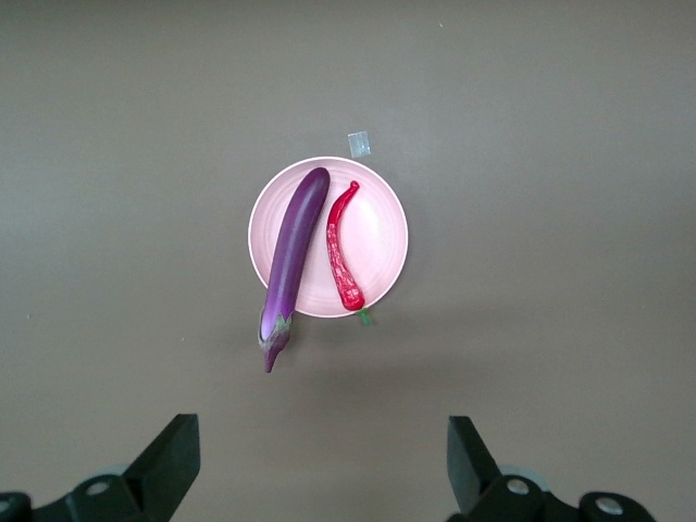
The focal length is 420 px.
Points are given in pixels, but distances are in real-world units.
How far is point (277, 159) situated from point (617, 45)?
16.93 inches

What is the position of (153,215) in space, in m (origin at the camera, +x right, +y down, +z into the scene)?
(-0.262, -0.066, 0.557)

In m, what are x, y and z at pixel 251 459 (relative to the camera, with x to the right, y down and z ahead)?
(-0.137, 0.266, 0.575)

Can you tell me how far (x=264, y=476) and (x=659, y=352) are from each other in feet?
1.767

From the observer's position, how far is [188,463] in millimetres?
141

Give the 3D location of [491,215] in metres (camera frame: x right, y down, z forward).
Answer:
(0.174, -0.062, 0.524)

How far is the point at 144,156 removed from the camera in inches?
21.67

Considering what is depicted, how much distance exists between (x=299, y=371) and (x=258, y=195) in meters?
0.237

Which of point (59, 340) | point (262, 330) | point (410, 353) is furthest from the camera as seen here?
point (59, 340)

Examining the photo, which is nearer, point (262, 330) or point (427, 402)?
point (262, 330)

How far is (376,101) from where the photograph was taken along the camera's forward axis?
1.714 ft

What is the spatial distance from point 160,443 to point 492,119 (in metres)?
0.507

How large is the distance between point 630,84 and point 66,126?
2.341 feet

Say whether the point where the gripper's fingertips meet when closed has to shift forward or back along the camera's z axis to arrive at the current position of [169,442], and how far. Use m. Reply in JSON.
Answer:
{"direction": "back", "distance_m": 0.037}

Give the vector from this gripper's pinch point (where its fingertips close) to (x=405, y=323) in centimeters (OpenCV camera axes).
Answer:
(7.9, 1.2, 37.9)

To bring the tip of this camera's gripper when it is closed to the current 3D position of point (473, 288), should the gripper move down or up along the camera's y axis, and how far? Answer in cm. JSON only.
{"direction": "up", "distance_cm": 3.3}

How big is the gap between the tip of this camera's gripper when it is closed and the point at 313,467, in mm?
459

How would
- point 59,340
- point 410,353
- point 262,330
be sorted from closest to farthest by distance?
point 262,330
point 410,353
point 59,340

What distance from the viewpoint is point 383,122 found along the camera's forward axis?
524 mm

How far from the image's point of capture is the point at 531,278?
20.71 inches

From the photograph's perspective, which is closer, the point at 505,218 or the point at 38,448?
the point at 505,218

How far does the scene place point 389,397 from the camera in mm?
553

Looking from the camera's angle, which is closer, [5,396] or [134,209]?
[134,209]

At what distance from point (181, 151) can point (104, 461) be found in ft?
1.469

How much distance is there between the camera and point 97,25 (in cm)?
54.1

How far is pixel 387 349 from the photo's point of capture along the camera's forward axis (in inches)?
21.57

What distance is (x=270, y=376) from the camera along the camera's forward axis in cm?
56.3
